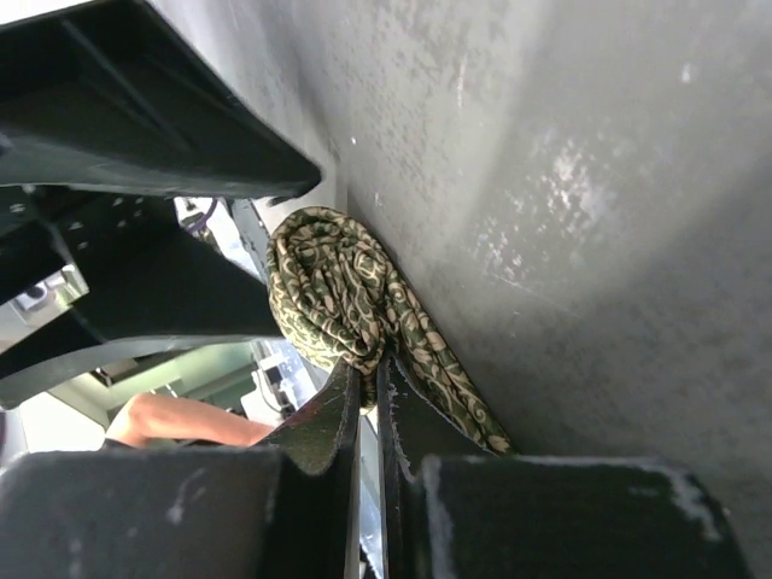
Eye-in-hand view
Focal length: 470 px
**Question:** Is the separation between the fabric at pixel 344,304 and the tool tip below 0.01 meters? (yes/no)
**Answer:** No.

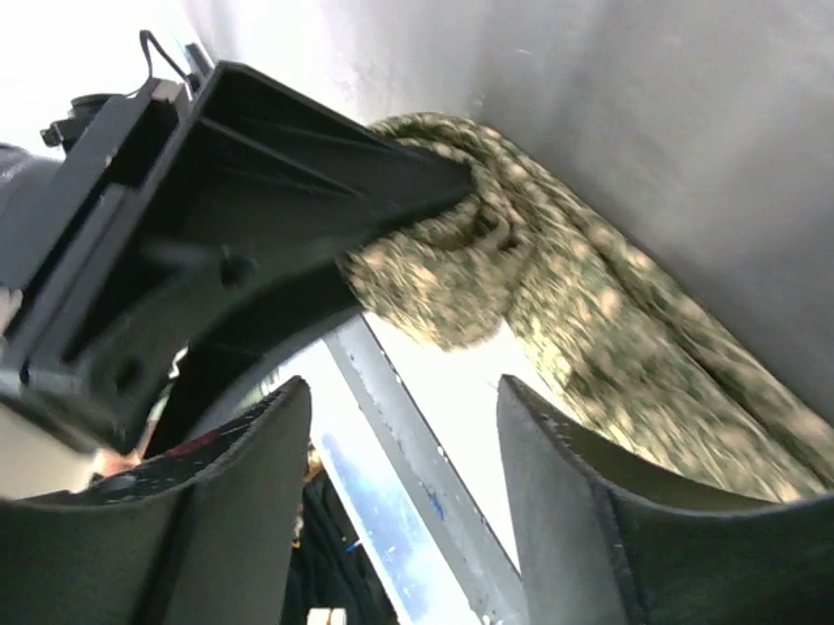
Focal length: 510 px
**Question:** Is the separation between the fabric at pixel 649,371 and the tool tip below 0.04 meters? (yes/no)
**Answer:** No.

